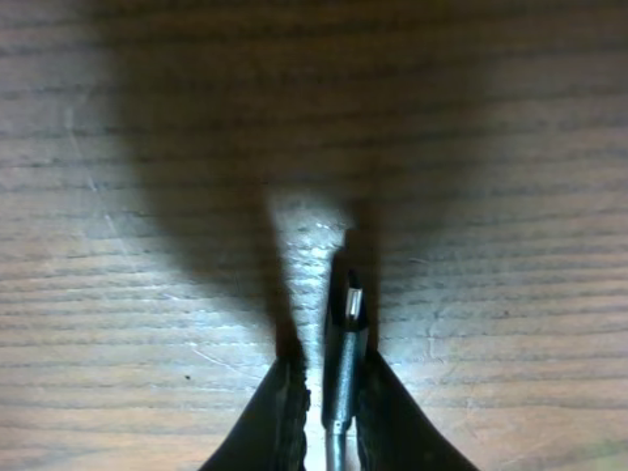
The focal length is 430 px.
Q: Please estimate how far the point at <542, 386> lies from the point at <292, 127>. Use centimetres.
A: 8.8 cm
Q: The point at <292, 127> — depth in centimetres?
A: 6.2 cm
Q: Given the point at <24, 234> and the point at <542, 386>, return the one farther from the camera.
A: The point at <542, 386>
